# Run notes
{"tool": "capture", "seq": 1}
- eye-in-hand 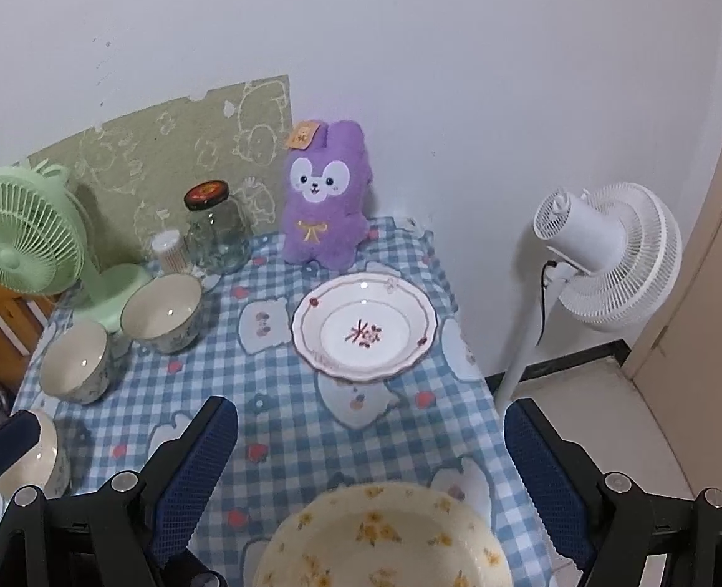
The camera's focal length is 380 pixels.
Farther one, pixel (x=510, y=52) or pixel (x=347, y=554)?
Pixel (x=510, y=52).

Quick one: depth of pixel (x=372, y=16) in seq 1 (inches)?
Approx. 17.8 inches.

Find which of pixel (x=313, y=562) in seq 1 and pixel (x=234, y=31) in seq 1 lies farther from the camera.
Pixel (x=234, y=31) in seq 1.

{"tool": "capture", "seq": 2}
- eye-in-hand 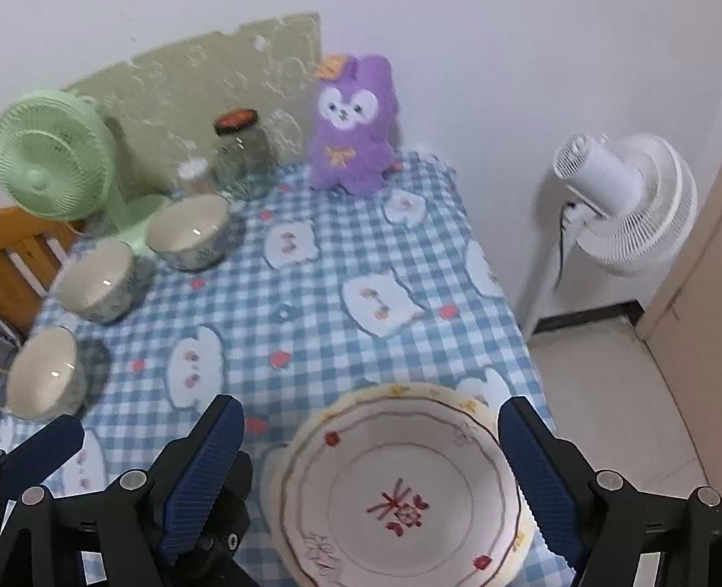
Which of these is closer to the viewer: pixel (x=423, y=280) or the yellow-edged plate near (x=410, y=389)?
The yellow-edged plate near (x=410, y=389).

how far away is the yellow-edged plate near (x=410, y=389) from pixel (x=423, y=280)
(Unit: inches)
Approx. 6.9 inches.

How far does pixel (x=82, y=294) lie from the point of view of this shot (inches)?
Approx. 17.4 inches.

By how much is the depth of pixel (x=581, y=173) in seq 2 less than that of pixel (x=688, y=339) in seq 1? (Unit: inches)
12.9 inches.

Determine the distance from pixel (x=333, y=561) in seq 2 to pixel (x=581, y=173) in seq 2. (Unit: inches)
Approx. 24.5 inches.

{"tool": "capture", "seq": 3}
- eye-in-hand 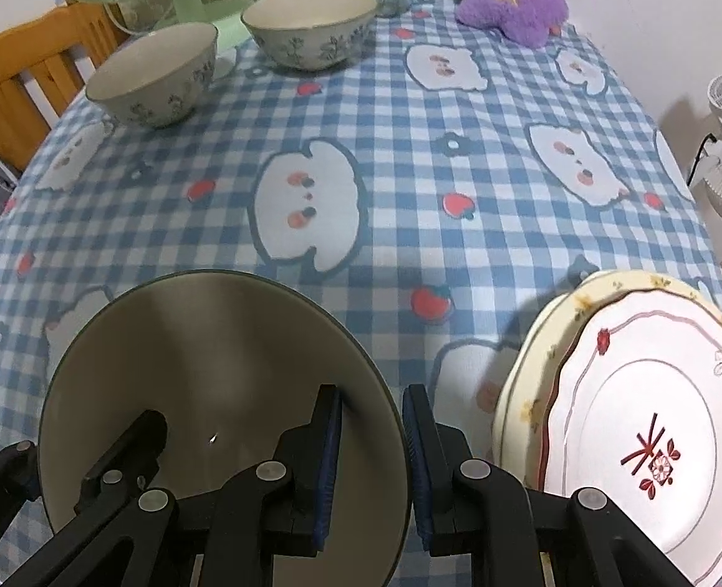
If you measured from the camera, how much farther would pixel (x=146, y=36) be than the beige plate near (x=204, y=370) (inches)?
Approx. 5.1 inches.

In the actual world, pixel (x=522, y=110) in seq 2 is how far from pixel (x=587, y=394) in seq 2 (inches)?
Approx. 36.3 inches.

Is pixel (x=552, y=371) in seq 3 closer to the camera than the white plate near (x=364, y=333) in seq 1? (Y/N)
Y.

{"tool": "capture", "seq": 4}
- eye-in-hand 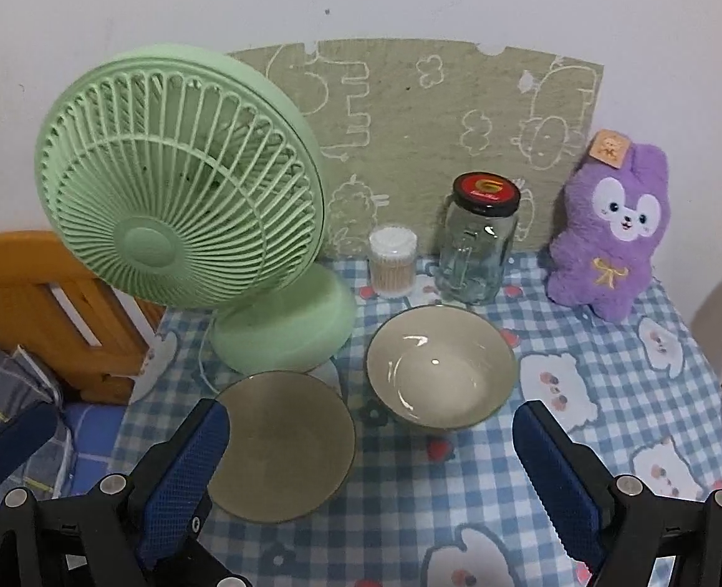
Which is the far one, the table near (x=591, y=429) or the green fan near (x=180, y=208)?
The table.

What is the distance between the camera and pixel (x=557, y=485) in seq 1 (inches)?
Approx. 2.9 inches.

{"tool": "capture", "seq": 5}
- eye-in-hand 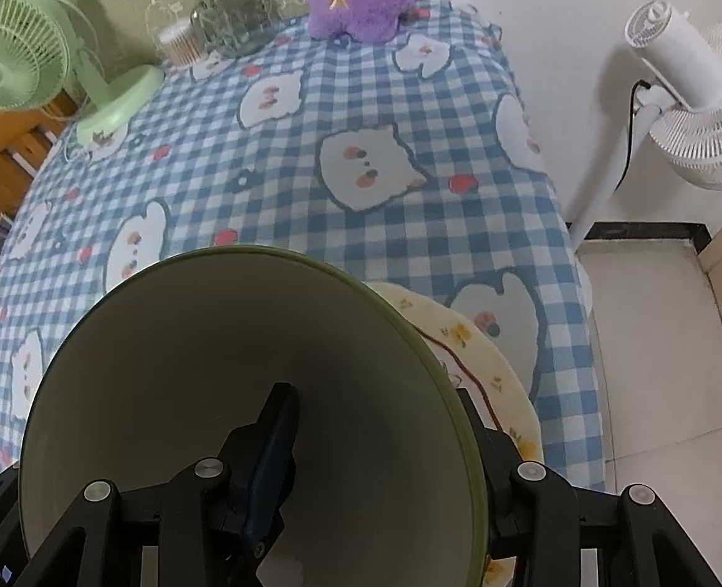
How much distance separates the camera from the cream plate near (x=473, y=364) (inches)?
Approx. 7.0 inches.

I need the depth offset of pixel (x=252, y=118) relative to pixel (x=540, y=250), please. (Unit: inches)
Approx. 4.7 inches.

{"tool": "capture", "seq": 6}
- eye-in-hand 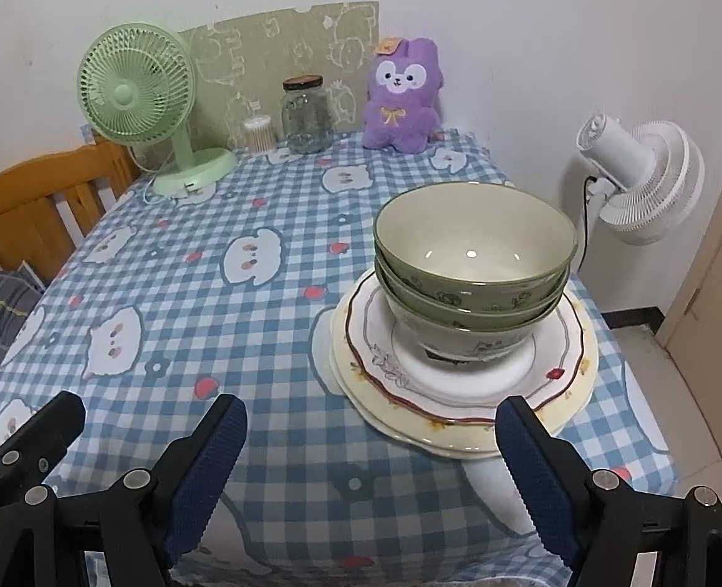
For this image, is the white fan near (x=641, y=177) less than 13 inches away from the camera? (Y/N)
N.

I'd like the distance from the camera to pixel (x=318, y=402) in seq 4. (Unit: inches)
Approx. 11.8 inches.

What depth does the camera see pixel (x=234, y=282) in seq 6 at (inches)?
Approx. 16.1 inches.

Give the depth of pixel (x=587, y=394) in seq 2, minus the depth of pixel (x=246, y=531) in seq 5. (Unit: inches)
39.6 inches.

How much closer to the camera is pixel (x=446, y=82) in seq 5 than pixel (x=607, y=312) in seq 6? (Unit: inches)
32.4 inches.

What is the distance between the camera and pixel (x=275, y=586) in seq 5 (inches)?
Approx. 4.1 inches.

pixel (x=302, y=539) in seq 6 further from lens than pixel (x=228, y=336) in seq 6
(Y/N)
N.

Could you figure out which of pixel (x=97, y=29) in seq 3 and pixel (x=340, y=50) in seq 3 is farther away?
Pixel (x=97, y=29) in seq 3.

